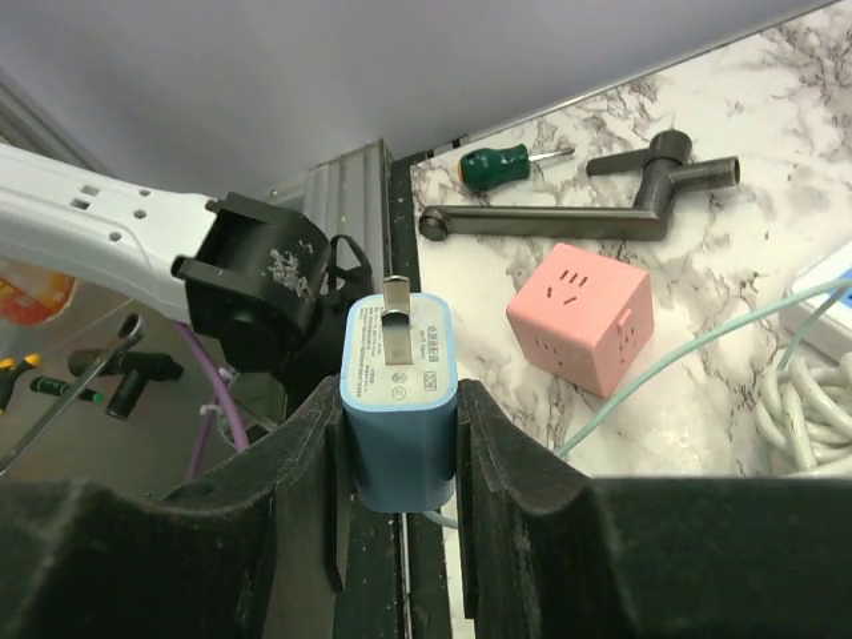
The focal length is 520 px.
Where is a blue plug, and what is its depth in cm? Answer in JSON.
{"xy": [397, 376], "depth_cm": 12.4}
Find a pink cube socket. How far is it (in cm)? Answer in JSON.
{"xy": [581, 316], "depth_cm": 28.2}
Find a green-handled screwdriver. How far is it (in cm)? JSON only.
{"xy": [486, 169], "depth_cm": 44.1}
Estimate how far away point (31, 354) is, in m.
0.571
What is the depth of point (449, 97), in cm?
54.6
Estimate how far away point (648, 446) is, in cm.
28.8
